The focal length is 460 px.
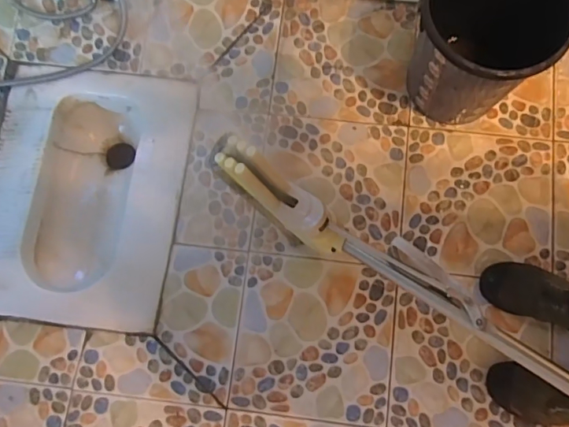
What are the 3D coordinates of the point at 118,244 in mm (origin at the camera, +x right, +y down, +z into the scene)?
(-344, 65, 967)

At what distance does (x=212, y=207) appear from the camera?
96.2 cm

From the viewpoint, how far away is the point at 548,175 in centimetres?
92.3

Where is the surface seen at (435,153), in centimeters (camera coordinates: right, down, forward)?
(31.5, -12.5, 94.8)

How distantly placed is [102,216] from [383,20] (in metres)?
0.783

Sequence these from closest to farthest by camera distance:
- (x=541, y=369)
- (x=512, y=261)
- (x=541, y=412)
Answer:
(x=541, y=369) < (x=541, y=412) < (x=512, y=261)

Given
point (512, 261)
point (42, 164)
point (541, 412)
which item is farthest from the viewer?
point (42, 164)

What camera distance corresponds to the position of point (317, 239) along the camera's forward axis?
67.4 cm

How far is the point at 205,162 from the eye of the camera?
0.992 meters

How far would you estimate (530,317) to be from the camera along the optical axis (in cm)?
86.3

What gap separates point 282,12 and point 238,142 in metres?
0.578

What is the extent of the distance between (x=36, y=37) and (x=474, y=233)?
41.93 inches

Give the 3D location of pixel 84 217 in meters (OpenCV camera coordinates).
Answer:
(-0.463, 0.010, 1.083)

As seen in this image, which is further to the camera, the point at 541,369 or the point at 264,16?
the point at 264,16

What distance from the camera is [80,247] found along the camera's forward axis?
104.6cm

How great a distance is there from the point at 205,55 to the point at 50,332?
66.3 centimetres

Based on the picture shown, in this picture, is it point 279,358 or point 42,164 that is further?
point 42,164

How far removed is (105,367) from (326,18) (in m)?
0.871

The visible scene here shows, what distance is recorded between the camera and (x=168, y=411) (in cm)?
87.3

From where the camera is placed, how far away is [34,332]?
914 millimetres

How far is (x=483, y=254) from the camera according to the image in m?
0.897

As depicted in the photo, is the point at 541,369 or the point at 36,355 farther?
the point at 36,355

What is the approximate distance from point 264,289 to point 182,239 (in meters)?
0.202
